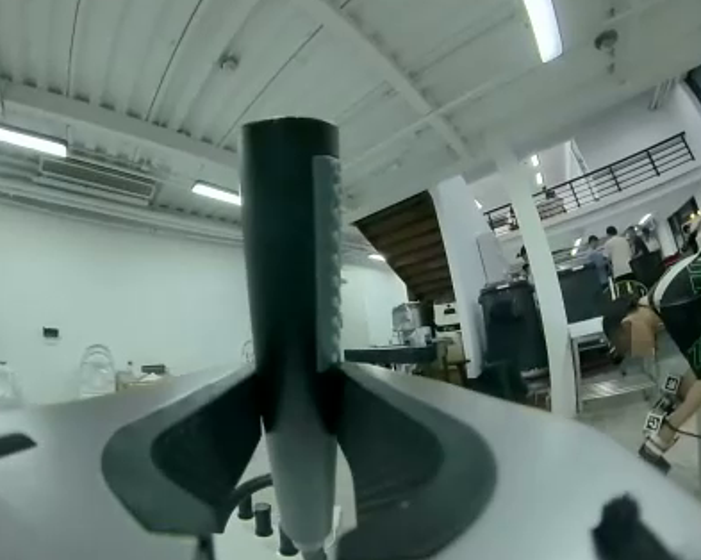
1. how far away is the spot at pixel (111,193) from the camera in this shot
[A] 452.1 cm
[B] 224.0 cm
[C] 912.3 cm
B
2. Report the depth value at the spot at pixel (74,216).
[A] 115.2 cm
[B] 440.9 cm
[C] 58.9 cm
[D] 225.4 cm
D
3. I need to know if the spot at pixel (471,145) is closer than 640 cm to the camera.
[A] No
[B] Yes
B
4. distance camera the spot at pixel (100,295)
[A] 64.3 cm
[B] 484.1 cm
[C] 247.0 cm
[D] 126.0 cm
C
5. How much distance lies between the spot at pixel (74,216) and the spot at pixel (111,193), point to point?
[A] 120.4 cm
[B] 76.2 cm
B
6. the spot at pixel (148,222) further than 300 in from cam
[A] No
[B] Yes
A
